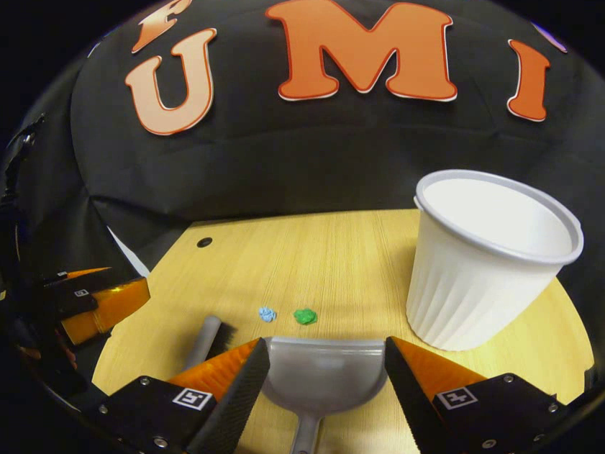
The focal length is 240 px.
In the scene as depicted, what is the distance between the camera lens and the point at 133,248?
778mm

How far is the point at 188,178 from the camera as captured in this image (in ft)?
1.936

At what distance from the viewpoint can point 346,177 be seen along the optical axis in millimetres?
563

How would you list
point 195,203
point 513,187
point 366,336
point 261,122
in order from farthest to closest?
point 195,203 → point 261,122 → point 366,336 → point 513,187

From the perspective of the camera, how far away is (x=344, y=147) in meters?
0.494

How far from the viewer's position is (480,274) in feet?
0.541

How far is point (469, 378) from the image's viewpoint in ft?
0.215

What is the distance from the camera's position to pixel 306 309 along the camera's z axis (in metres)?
0.391

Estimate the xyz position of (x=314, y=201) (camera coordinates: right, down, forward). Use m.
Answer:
(0.034, -0.081, 0.643)

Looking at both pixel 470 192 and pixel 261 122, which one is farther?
pixel 261 122

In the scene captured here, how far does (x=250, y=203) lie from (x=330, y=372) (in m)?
0.539

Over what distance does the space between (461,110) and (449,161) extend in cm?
15.7

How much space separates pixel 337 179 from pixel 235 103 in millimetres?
328

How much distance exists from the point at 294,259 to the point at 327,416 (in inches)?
16.04

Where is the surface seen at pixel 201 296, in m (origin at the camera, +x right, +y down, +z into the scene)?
(-0.243, 0.181, 0.489)

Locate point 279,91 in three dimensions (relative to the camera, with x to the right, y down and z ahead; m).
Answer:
(-0.053, -0.317, 0.395)

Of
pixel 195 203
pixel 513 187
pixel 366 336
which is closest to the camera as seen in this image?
pixel 513 187

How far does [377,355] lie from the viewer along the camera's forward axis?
0.292 m

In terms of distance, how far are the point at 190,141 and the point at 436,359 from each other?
2.102 feet

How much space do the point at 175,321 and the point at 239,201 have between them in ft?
1.357

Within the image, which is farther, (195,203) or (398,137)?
(195,203)

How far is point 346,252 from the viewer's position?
0.554 meters

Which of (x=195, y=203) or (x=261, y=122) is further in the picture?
(x=195, y=203)
